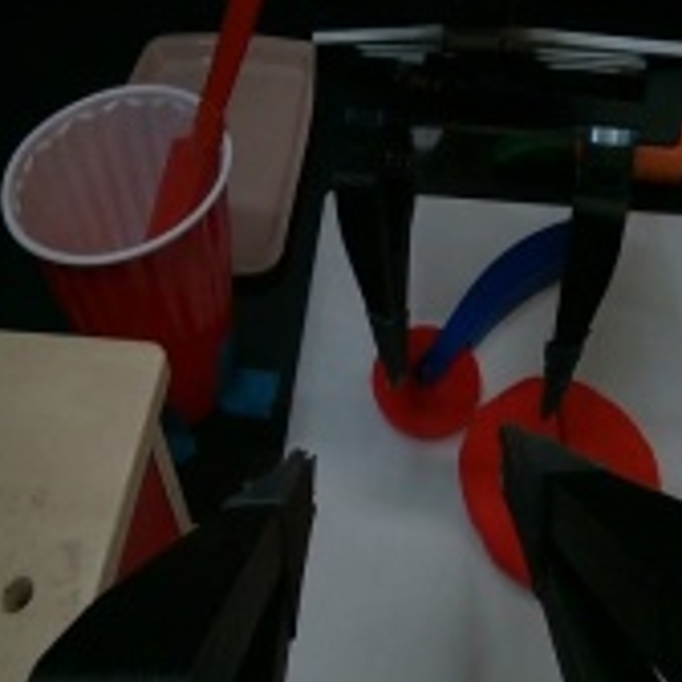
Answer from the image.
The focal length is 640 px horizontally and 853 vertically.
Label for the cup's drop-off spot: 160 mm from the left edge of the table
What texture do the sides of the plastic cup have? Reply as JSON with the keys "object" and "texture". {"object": "cup", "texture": "vertical ridges"}
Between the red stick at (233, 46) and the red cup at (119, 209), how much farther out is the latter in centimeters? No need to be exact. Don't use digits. six centimetres
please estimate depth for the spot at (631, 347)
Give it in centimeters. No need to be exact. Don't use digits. thirty-seven centimetres
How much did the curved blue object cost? Can't tell from the photo.
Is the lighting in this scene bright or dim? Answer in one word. Dim
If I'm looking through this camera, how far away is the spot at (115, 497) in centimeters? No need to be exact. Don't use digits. twenty centimetres
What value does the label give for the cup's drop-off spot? The label gives 160 mm from the left edge of the table.
